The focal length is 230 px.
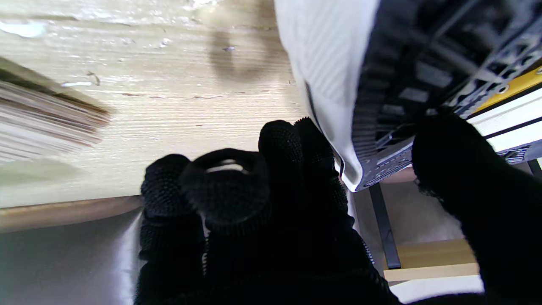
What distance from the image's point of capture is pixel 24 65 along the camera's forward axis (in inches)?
3.82

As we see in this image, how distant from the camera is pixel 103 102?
13.0cm

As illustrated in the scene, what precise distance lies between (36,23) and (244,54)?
7.6 cm

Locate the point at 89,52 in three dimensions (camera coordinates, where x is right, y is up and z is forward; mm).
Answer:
(-79, 41, 96)

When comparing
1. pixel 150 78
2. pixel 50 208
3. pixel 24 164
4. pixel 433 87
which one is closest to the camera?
pixel 433 87

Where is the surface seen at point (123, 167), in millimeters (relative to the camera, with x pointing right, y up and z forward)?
(-157, -18, 236)

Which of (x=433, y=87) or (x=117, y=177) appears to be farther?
(x=117, y=177)

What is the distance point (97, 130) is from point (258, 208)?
0.141 m

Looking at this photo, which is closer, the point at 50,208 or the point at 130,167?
the point at 130,167

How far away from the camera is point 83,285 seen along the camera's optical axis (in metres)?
0.342

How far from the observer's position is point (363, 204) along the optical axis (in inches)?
18.70

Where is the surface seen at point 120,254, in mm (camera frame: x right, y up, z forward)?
(-249, -167, 367)

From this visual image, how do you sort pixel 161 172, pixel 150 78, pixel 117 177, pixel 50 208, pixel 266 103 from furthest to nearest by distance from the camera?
pixel 50 208 > pixel 117 177 > pixel 266 103 > pixel 150 78 > pixel 161 172

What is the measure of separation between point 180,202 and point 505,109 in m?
0.221

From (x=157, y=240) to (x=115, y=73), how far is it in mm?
81

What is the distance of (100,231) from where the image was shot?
369 millimetres

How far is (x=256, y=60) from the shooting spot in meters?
0.115

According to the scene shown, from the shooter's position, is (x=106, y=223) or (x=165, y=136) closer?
(x=165, y=136)

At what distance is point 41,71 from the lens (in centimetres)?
10.2

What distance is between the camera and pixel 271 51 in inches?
4.33

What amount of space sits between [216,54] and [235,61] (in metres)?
0.010

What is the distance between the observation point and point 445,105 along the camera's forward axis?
0.233 ft

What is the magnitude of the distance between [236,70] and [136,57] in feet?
0.150
